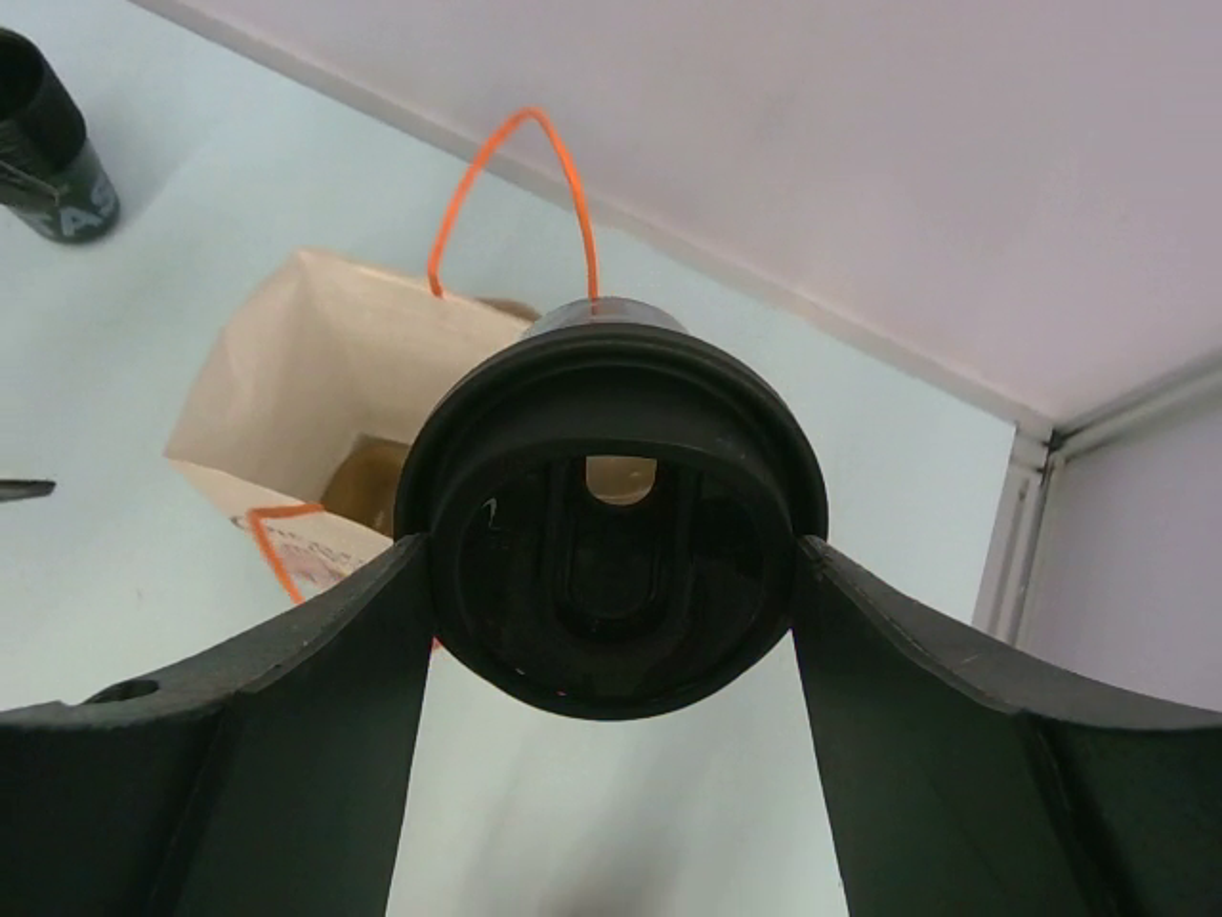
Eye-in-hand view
Q: I'm curious how wide the black lid at (600, 610) is. (Unit: inches) Return JSON.
A: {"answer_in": 3.0}
Q: Judging from the image, how far is the black cup at (58, 186) from the black lid at (600, 610) in inches? Return JSON.
A: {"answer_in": 22.9}
